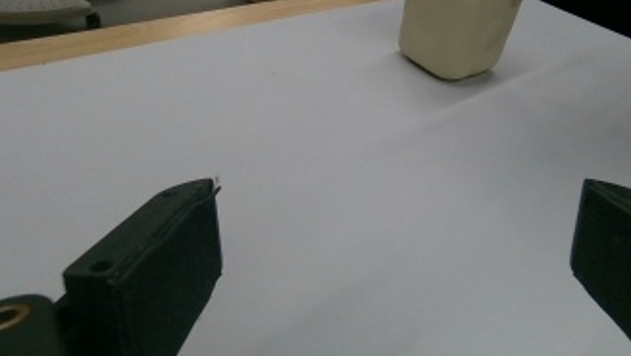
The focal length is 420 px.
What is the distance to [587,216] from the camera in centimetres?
8.5

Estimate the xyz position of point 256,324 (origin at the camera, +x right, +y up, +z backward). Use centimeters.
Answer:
(-2.7, -6.7, -19.6)

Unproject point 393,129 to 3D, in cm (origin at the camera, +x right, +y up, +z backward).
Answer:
(5.9, 3.6, -31.3)

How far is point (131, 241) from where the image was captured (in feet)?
0.231

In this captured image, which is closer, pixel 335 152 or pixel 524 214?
pixel 524 214

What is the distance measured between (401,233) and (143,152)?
172 mm

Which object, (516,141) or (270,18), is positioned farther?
(270,18)

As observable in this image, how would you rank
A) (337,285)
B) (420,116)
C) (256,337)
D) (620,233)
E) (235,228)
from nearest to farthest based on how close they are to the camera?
(620,233)
(256,337)
(337,285)
(235,228)
(420,116)

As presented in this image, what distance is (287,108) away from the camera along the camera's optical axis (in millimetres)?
326

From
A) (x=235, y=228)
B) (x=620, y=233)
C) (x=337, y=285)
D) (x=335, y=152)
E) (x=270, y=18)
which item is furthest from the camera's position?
(x=270, y=18)

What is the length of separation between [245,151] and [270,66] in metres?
0.119

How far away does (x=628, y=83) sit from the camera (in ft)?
1.307

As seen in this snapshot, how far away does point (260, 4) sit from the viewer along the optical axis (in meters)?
0.520

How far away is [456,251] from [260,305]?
11.2 cm

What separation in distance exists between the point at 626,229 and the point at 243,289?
17.0 cm

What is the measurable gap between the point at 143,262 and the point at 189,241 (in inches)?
0.59

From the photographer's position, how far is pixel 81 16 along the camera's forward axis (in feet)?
5.457

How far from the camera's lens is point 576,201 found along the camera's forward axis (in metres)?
0.266

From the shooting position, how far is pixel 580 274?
8.9cm

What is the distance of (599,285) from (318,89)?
28.9 cm

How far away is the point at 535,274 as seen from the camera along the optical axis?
0.727 ft

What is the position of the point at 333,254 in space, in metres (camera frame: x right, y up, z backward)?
(0.010, -0.041, -0.226)

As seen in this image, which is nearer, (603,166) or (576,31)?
(603,166)
